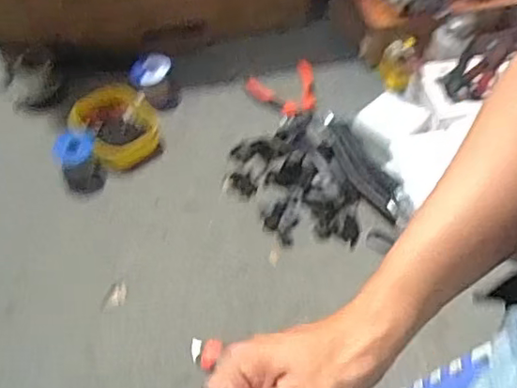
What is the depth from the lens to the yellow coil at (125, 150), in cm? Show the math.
Edge pixels: (89, 92), (148, 160)
True size parallel to the image plane ≈ 14.9 cm
Apparent size = sqrt((148 - 89)^2 + (160 - 92)^2) = 90 px
Focal length ≈ 590 px
Depth = focal length * true size / apparent size = 590 * 14.9 / 90 = 97.7 cm
